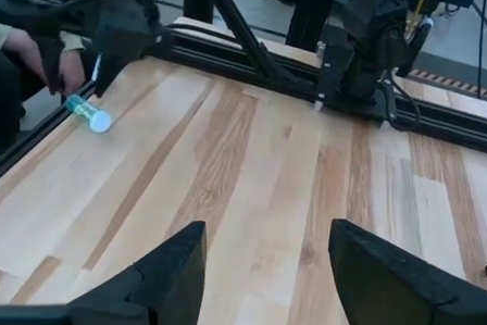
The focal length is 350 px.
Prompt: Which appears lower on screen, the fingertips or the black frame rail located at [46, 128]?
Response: In the 2D image, the fingertips appear lower than the black frame rail located at [46, 128].

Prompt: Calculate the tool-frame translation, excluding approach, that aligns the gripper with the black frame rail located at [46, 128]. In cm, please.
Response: To center the black frame rail located at [46, 128] on the tool axis, the gripper moves 24.4 cm to the left and 4.1 cm down.

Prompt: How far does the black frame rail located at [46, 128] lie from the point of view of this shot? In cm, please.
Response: Measured from the camera, the black frame rail located at [46, 128] is 42.6 cm away.

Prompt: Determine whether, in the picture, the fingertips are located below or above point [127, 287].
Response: In the picture, the fingertips are above point [127, 287].

